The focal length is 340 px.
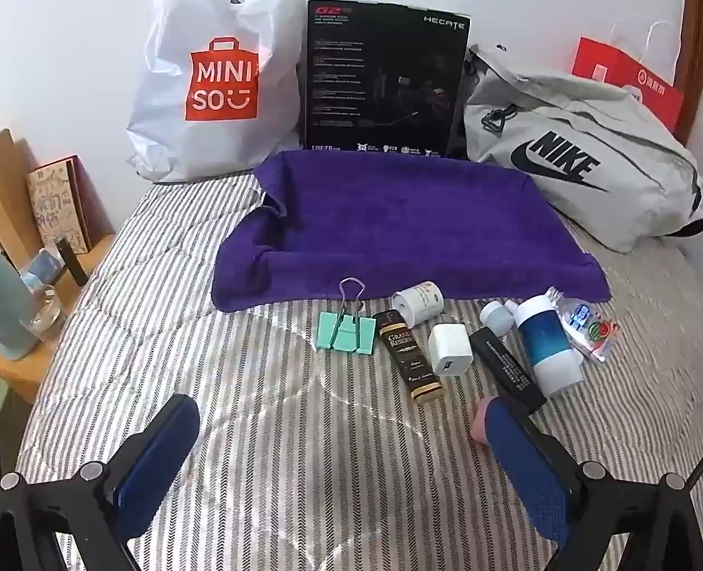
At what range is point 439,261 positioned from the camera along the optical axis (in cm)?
27.0

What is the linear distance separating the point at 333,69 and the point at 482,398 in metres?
0.41

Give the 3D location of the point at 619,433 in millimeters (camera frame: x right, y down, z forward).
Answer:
(220, 117, 195)

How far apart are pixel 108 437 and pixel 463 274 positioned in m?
0.30

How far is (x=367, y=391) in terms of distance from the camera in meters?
0.23

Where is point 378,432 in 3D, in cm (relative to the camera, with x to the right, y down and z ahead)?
(1.8, 9.4, 20.5)

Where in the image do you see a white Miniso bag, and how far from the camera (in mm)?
[220, 69], 306 mm

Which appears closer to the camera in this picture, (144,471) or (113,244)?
(144,471)

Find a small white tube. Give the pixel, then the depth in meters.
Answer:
(417, 301), 0.254 meters

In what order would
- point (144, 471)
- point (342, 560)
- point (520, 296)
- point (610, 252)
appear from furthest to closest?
point (610, 252), point (520, 296), point (342, 560), point (144, 471)

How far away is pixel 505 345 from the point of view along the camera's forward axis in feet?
0.85

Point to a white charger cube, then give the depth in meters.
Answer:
(449,350), 0.225 meters

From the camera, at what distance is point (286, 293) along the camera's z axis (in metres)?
0.28

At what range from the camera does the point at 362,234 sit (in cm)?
33.9

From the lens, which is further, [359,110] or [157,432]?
[359,110]

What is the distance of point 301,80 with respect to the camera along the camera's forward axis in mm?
394

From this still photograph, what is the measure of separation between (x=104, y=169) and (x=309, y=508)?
27.77 inches

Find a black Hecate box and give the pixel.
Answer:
(384, 80)

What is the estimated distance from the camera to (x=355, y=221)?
0.35 metres

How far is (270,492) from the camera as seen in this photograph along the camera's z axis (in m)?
0.17

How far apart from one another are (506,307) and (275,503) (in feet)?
0.73

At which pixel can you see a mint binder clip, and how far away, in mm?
(347, 333), 247 mm

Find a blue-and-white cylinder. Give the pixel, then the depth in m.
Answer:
(551, 344), 0.217 m
